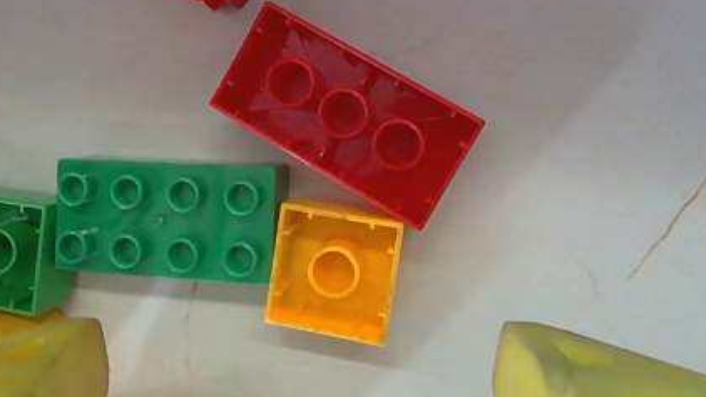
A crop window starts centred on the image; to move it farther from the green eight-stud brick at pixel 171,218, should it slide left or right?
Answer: right
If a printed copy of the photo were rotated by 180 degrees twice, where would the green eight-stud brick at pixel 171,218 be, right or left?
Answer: left
